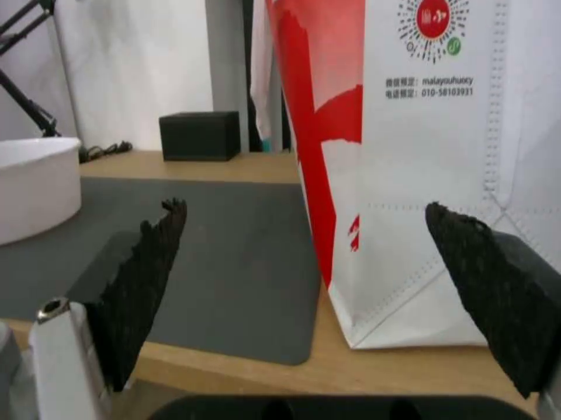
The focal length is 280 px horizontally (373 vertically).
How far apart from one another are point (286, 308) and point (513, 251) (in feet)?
0.83

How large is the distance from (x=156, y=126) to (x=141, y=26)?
0.765ft

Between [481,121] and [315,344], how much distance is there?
19.7 centimetres

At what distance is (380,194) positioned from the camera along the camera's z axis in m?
0.23

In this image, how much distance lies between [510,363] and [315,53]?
0.19 metres

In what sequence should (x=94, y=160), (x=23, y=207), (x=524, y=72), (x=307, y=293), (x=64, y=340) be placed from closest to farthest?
(x=64, y=340)
(x=524, y=72)
(x=307, y=293)
(x=23, y=207)
(x=94, y=160)

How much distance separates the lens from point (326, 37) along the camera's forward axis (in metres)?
0.22

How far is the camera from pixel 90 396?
57mm

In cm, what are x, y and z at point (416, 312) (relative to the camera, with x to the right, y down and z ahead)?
(11.5, 6.6, 24.4)

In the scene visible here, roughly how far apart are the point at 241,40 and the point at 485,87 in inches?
38.99

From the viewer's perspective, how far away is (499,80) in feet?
0.67

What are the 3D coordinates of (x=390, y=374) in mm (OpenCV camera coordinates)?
(92, 106, 243)

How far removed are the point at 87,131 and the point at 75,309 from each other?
1173 mm

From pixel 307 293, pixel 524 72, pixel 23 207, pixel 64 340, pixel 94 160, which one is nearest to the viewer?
pixel 64 340

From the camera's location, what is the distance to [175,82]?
2.960ft

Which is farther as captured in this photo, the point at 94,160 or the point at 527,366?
the point at 94,160

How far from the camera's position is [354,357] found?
0.26 m

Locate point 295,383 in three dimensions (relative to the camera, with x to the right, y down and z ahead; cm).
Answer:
(1.1, 11.0, 24.0)

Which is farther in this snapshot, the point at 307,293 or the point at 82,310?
the point at 307,293

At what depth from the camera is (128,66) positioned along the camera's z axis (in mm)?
925

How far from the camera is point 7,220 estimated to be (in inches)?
16.26

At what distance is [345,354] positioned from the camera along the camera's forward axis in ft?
0.86

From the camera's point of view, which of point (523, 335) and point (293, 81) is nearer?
point (523, 335)
